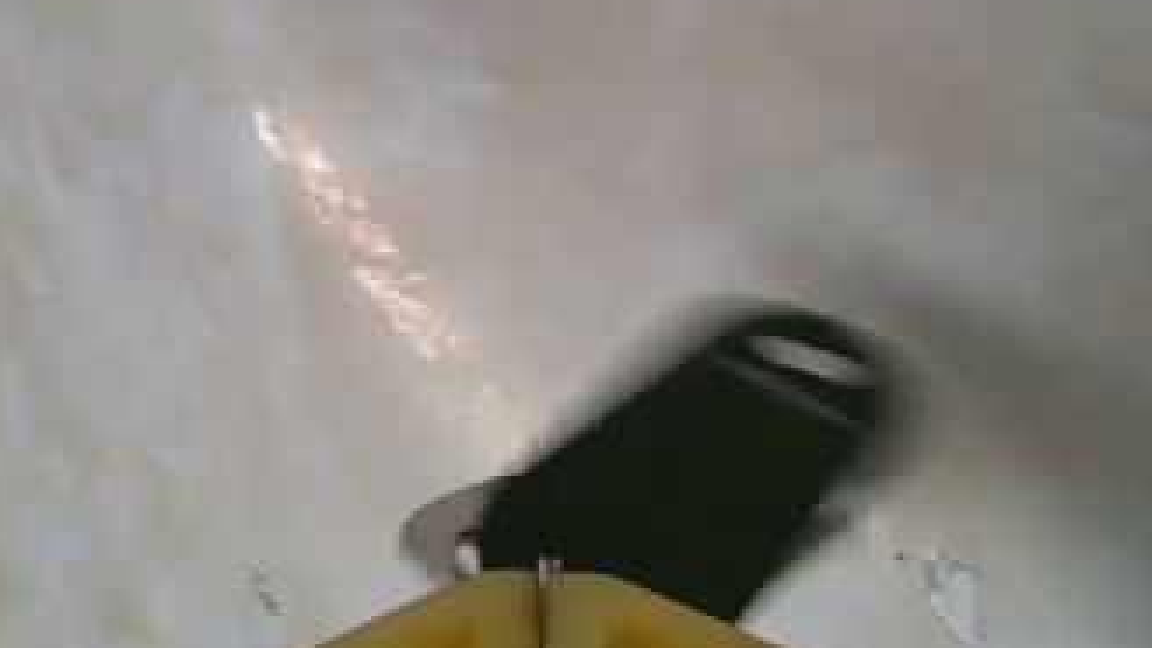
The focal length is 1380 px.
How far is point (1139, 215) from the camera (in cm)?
13.5
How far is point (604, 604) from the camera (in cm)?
8.4
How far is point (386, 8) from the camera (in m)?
0.170
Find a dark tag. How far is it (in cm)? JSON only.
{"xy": [698, 464], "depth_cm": 14.8}
